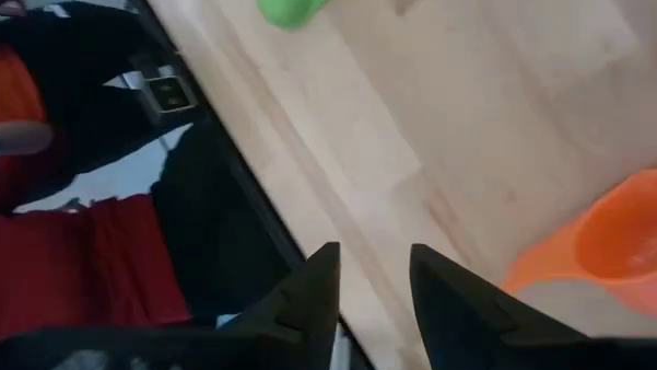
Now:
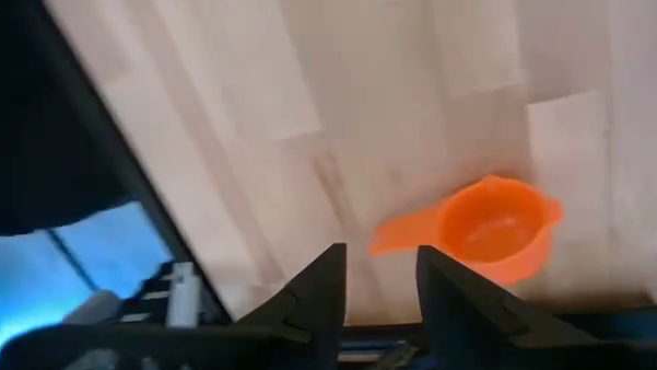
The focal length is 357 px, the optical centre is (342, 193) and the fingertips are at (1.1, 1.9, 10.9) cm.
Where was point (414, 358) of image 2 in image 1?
out of view
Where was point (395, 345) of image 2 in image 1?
out of view
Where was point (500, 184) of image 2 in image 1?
[656, 176]
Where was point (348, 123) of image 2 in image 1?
[446, 153]
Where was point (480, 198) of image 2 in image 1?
[632, 201]
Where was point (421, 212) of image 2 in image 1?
[555, 235]
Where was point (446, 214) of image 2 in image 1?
[586, 230]
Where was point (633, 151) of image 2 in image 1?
out of view
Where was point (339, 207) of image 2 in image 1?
[461, 246]
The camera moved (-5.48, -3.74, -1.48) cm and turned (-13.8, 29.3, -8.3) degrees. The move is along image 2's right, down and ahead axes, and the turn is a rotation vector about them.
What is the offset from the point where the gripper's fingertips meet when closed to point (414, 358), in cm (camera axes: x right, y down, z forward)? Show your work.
Same point in image 1: out of view, so can't triangulate
Depth by eye ≈ 32.5 cm
Right of the camera ≈ 6.7 cm
Down from the camera ≈ 15.1 cm
Offset = (right, down, depth) - fingertips = (6.7, 15.1, 32.5) - (1.1, 1.9, 10.9) = (5.6, 13.2, 21.6) cm
Is that point where the fingertips would close? no
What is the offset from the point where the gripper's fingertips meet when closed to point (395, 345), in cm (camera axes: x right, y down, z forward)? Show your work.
Same point in image 1: out of view, so can't triangulate
Depth by eye ≈ 34.1 cm
Right of the camera = (x - centre x) · depth / focal length = (395 - 342) · 34.1 / 357 = 5.1 cm
Down from the camera = (y - centre y) · depth / focal length = (345 - 193) · 34.1 / 357 = 14.5 cm
Offset = (right, down, depth) - fingertips = (5.1, 14.5, 34.1) - (1.1, 1.9, 10.9) = (4.0, 12.6, 23.2) cm
Is that point where the fingertips would close? no
